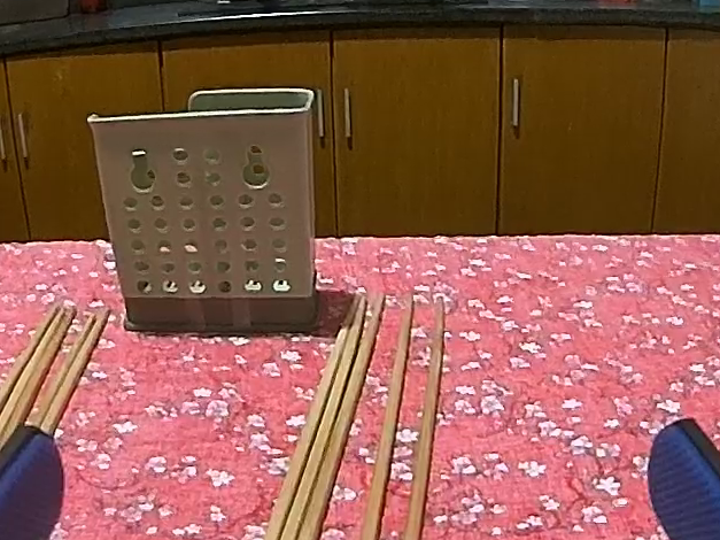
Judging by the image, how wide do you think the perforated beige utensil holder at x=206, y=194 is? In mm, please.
130
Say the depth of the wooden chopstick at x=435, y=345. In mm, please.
425
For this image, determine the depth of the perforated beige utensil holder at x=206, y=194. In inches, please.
16.3
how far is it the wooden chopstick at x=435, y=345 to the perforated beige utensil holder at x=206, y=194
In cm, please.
16.5
